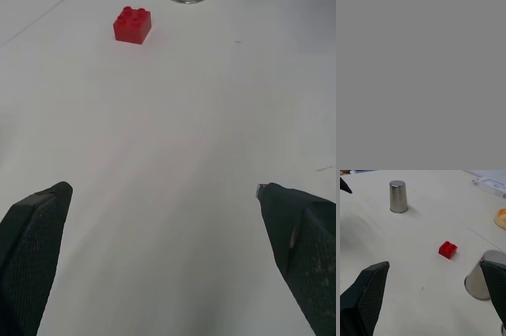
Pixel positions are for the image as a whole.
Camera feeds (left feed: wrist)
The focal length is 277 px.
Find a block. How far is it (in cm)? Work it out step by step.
Position in the image: (133, 25)
Edge pixels: (114, 22), (150, 27)
Apparent size = sqrt((150 - 114)^2 + (27 - 22)^2) = 36 px
Physical size ≈ 3.9 cm
Depth = focal length * physical size / apparent size = 277 * 3.9 / 36 = 30.0 cm
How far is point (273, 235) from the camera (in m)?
0.088
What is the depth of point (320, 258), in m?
0.066
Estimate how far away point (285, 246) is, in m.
0.080
